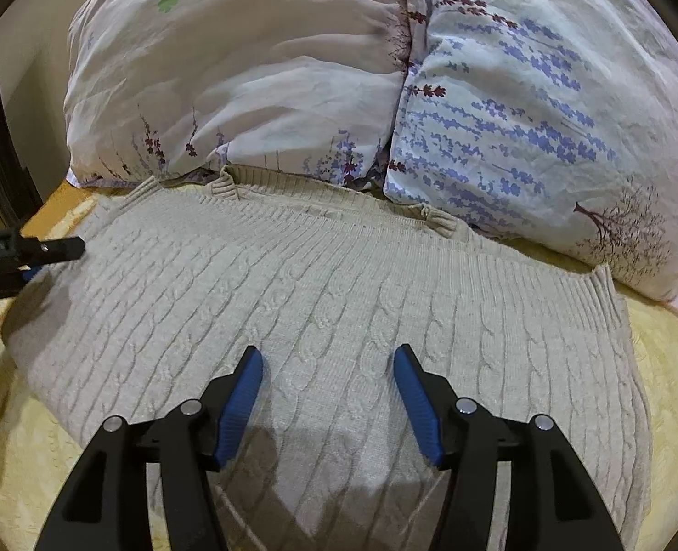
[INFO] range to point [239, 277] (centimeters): 15
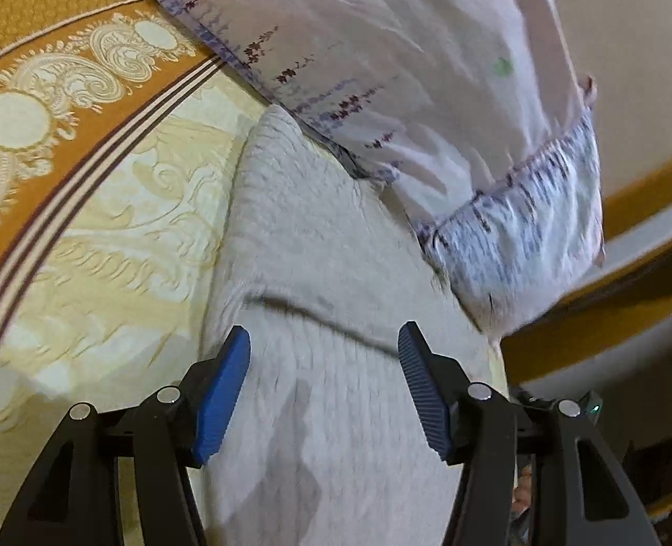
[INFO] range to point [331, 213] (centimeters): 26
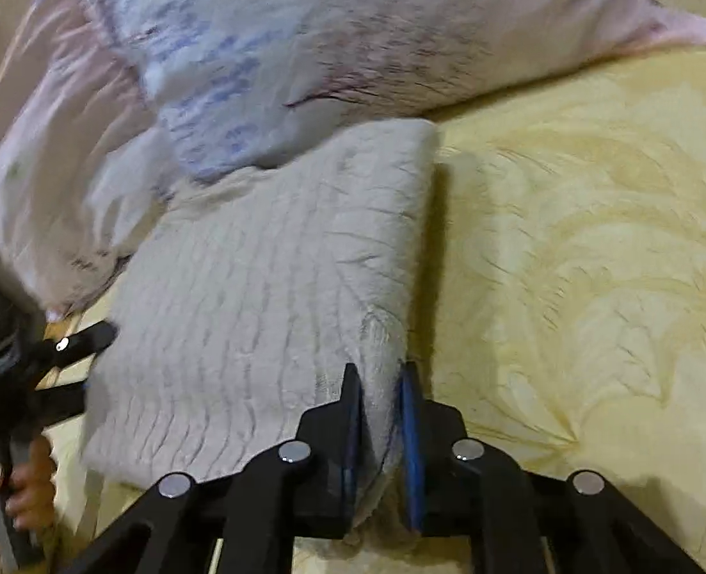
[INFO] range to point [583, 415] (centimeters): 11
